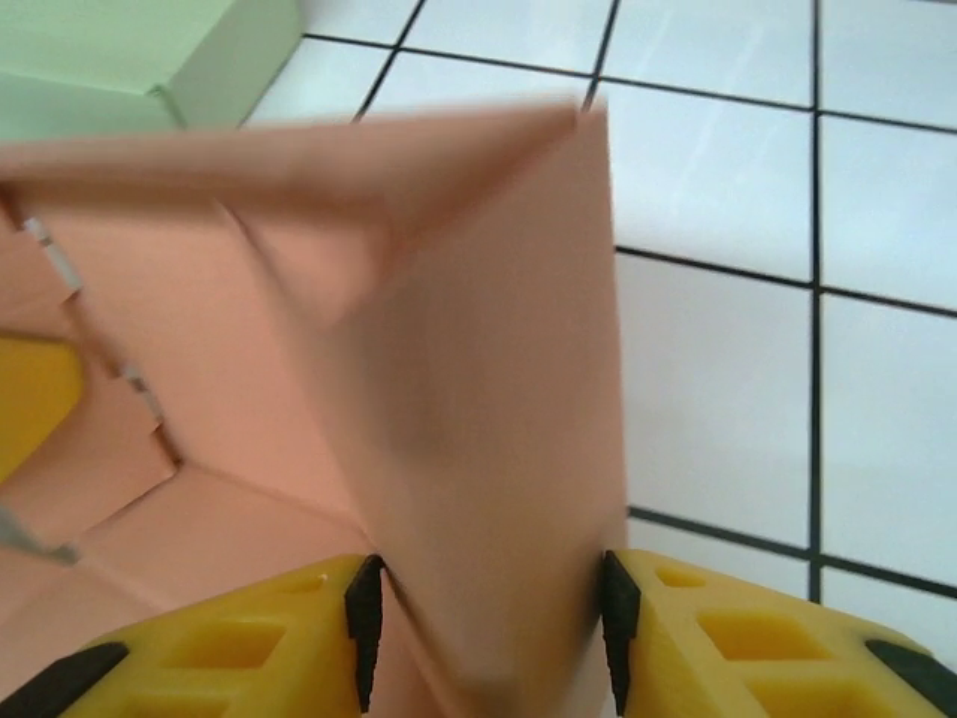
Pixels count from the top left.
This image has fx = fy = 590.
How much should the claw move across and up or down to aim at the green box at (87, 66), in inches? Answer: 6.1 inches left, then 2.9 inches up
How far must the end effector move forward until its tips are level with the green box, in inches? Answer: 7.3 inches
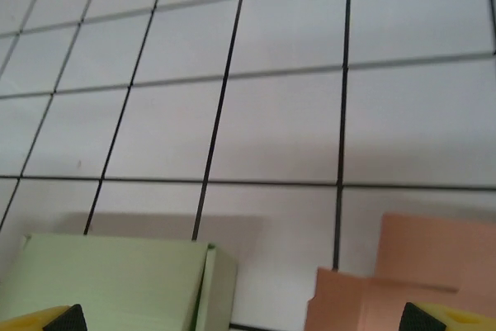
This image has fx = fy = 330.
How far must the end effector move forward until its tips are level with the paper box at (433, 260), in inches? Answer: 2.9 inches
